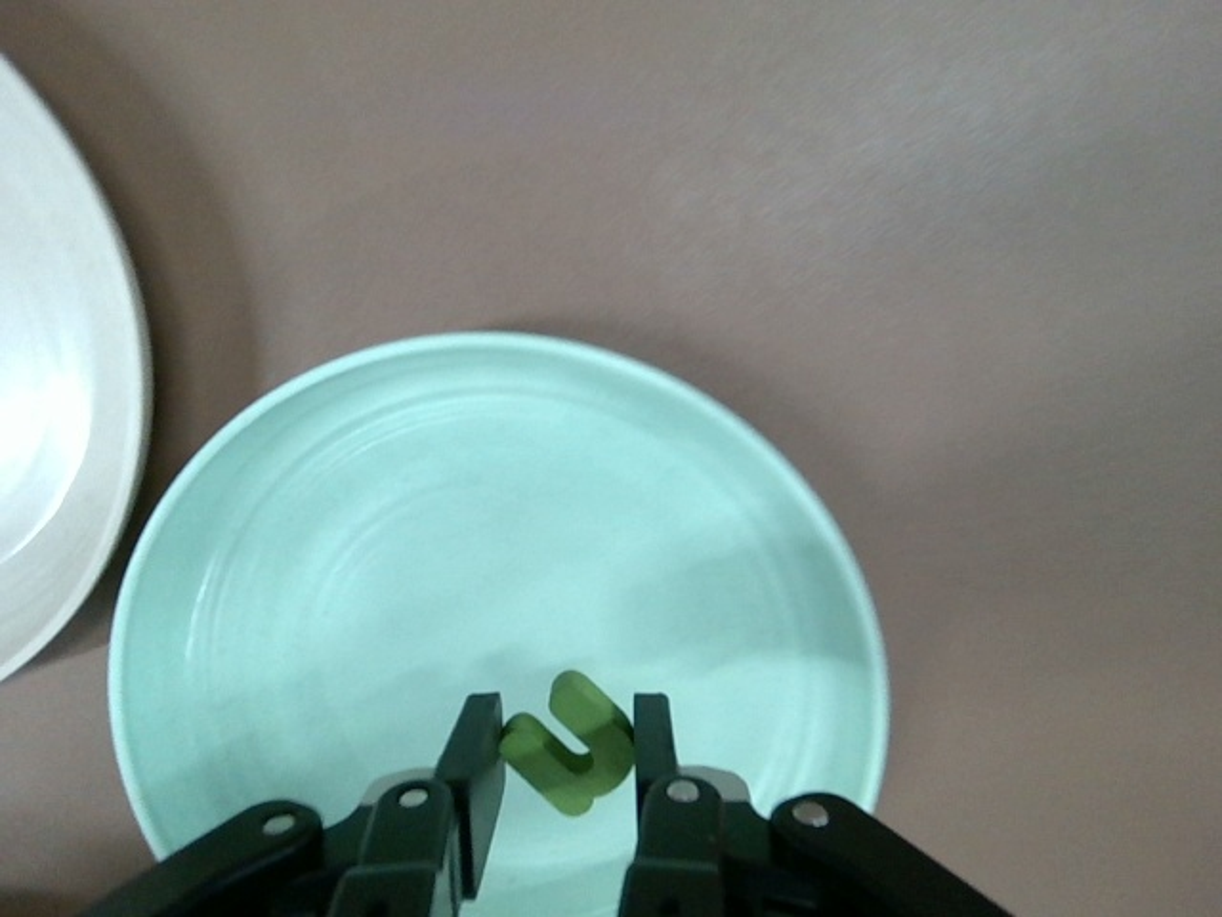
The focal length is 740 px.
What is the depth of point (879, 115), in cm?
18.7
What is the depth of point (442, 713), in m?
0.215
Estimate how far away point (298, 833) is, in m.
0.106
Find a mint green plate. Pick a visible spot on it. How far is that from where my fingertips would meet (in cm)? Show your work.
Where the fingertips would meet: at (566, 730), depth ≈ 16.4 cm
Mint green plate: at (447, 516), depth ≈ 20.4 cm
Ahead = object depth - fingertip depth = 20.4 - 16.4 = 4.0 cm
Right of the fingertips ≈ -3.5 cm
Down from the fingertips ≈ -4.5 cm
Distance = √(ahead² + right² + down²) = √(4.0² + (-3.5)² + (-4.5)²) = 7.0 cm
